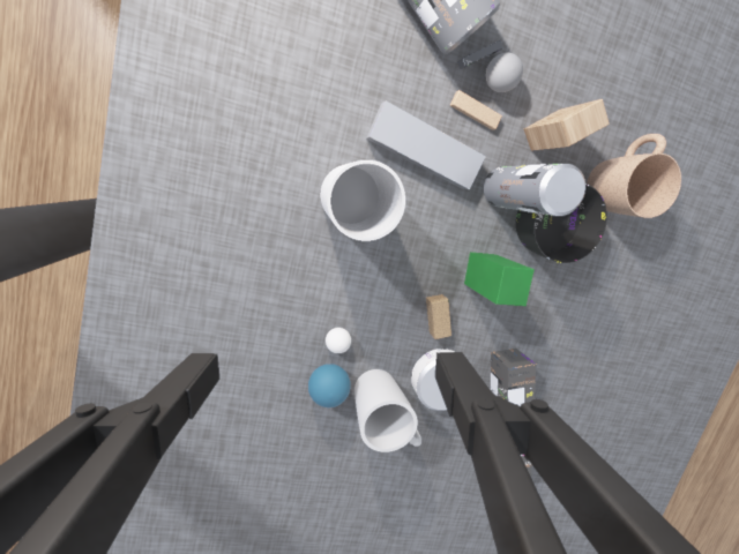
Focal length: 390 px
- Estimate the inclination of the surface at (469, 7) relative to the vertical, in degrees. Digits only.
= 77
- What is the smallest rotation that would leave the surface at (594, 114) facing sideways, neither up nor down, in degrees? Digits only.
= 90
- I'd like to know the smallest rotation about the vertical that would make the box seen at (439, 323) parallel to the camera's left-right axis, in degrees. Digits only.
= 82
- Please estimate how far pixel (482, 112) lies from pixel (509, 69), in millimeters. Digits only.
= 55
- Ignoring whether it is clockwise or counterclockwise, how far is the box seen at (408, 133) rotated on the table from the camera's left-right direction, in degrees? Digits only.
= 25
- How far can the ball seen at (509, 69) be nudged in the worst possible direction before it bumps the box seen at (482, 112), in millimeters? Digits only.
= 19
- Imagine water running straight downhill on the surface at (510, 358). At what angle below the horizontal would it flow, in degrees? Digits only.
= 90
